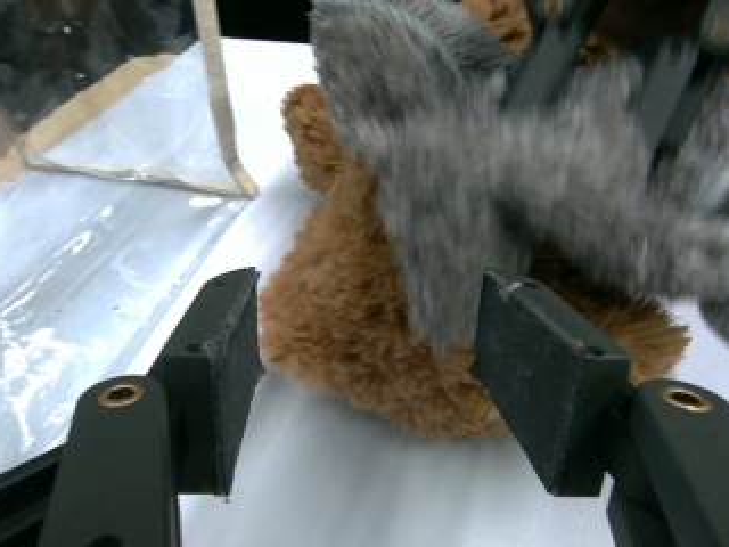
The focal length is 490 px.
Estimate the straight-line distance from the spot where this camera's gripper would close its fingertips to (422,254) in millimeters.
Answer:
33

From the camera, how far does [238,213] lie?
32.6 cm

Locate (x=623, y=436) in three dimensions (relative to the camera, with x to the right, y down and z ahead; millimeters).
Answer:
(32, 20, 64)

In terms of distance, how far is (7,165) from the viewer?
0.359 meters

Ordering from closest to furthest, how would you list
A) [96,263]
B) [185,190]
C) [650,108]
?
[650,108] < [96,263] < [185,190]

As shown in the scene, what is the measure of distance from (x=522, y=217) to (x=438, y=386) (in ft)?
0.251

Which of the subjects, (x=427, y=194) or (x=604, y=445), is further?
(x=427, y=194)

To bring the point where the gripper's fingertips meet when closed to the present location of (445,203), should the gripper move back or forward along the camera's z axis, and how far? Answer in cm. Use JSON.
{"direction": "forward", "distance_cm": 2.0}

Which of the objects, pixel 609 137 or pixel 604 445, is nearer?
pixel 604 445

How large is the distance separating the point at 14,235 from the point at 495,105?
32.6 centimetres

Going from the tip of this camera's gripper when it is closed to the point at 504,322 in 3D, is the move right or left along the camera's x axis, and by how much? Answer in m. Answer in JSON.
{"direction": "right", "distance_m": 0.023}

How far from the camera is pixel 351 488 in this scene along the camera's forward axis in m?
0.202

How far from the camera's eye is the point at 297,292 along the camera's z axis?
19.2cm

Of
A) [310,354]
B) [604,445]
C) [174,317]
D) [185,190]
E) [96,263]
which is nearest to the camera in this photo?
[604,445]

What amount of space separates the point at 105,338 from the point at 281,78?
31.2 centimetres

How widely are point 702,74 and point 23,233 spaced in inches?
14.47

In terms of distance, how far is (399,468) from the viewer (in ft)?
0.682

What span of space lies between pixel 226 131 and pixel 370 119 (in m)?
0.174

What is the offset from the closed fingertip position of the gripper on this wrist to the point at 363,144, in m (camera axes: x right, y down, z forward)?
(-0.002, -0.043, 0.027)

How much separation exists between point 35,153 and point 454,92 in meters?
0.372

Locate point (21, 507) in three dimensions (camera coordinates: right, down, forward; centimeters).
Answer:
(-4.5, 3.1, 6.0)

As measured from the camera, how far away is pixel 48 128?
1.160ft

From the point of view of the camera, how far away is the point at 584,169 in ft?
0.406

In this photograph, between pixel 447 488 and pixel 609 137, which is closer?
pixel 609 137

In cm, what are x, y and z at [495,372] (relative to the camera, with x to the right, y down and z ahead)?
(2.3, 1.8, 9.1)

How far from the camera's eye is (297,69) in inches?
18.85

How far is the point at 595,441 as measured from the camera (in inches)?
2.72
